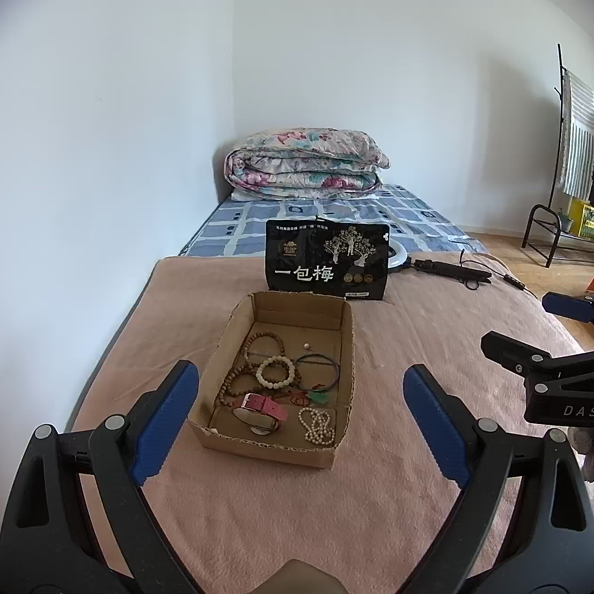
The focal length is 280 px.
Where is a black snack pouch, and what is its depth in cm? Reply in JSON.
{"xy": [320, 256], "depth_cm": 53.2}
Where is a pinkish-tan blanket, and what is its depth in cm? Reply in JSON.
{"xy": [361, 520], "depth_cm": 21.5}
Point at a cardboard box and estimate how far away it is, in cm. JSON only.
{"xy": [320, 320], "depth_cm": 46.7}
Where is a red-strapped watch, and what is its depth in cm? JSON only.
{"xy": [257, 411], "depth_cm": 27.9}
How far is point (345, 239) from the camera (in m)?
0.517
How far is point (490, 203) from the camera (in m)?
1.709
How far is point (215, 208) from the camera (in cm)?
119.4
